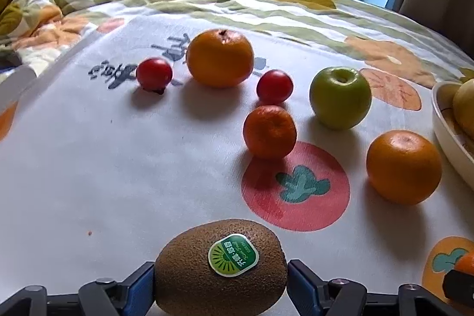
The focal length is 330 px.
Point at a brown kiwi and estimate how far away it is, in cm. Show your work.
Position in the image: (221, 270)
Endpoints: (155, 271), (286, 271)
Size in pixels = 286 − 155 = 131 px
True size ≈ 5.6 cm
Depth = focal length × true size / size in pixels = 330 × 5.6 / 131 = 14.1 cm
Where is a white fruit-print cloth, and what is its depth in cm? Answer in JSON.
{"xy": [98, 161], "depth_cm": 22.3}
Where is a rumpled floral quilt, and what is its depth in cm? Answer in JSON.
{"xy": [11, 5], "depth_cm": 68.6}
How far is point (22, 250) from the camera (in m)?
0.174
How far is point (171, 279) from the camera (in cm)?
13.0
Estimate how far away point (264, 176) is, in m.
0.227
